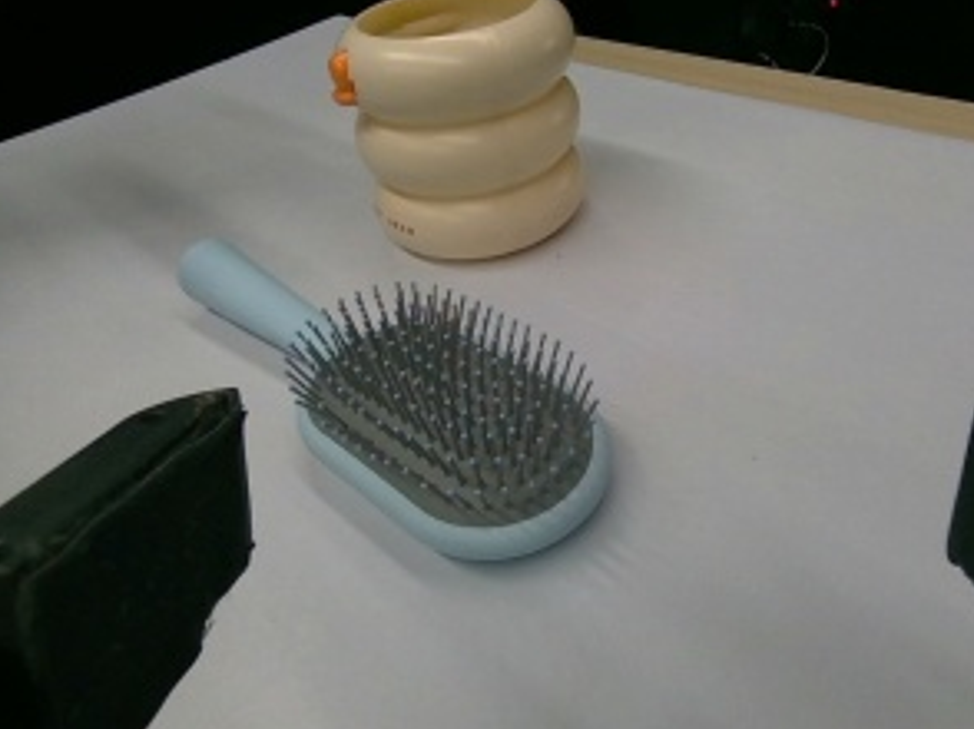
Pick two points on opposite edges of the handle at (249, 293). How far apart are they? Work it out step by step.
Real size ≈ 2.5 cm
Edges: (233, 319), (265, 269)
Size in the image = √((265 - 233)² + (319 - 269)²) = 59 px
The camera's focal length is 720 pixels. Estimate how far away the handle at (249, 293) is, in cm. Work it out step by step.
Distance = focal length · real size / size in the image = 720 · 2.5 / 59 = 30.5 cm
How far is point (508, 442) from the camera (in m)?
0.206
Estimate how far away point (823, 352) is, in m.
0.257
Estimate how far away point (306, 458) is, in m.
0.250
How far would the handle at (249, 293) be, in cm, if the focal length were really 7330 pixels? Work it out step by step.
Distance = focal length · real size / size in the image = 7330 · 2.5 / 59 = 310.6 cm
